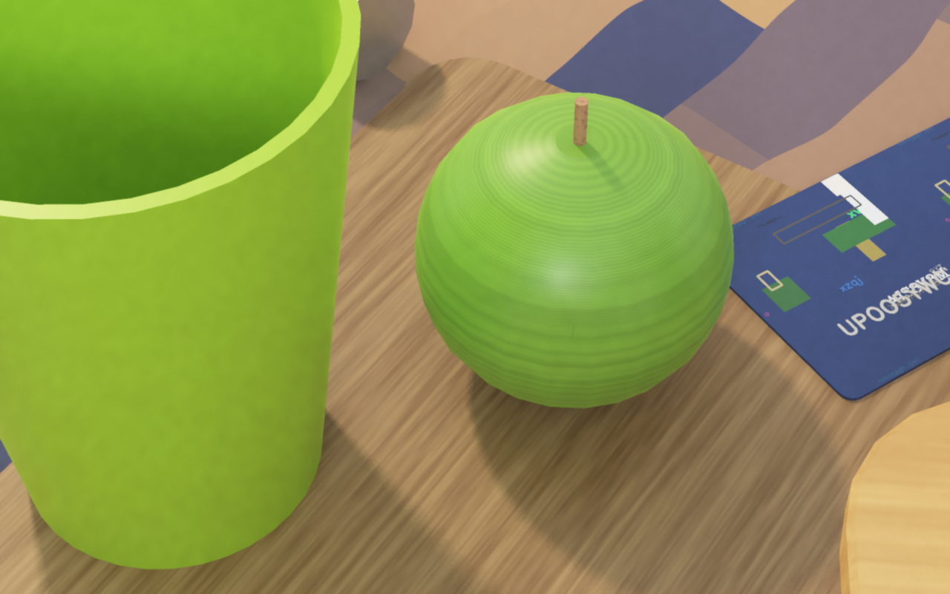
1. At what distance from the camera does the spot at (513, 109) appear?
36.8 cm
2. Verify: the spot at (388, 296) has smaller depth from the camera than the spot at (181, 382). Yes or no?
no
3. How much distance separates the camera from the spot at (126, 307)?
29.1 cm
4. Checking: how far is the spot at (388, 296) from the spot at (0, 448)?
8.8 cm
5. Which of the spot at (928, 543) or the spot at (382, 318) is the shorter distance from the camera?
the spot at (928, 543)
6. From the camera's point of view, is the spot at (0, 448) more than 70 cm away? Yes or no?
no
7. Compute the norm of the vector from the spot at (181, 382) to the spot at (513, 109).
9.5 cm
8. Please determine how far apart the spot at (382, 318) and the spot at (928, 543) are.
19.0 cm
